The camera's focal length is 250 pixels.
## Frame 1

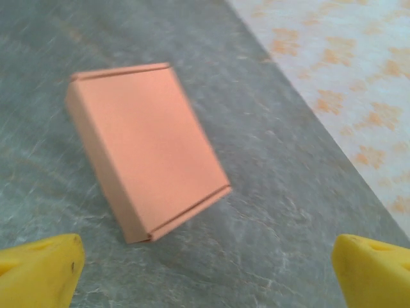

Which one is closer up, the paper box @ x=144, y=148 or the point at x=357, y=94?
The paper box @ x=144, y=148
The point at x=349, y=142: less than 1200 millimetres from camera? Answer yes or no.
Yes
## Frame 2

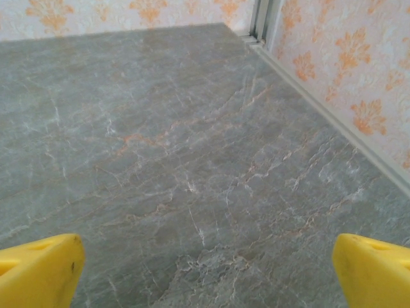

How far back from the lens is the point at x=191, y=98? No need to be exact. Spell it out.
Two hundred eighty-seven millimetres
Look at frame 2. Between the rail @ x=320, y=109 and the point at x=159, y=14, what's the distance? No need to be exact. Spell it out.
Three hundred four millimetres
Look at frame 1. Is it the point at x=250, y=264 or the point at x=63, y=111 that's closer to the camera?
The point at x=63, y=111
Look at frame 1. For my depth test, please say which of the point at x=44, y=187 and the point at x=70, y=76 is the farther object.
The point at x=70, y=76
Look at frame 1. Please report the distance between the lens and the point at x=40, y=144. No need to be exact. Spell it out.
Two hundred thirteen millimetres
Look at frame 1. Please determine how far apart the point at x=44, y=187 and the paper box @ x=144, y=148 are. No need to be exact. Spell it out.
Eighty-six millimetres
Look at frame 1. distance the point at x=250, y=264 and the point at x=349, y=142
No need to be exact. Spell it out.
Three hundred fifty-four millimetres
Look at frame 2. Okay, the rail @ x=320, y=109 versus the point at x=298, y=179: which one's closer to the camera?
The point at x=298, y=179
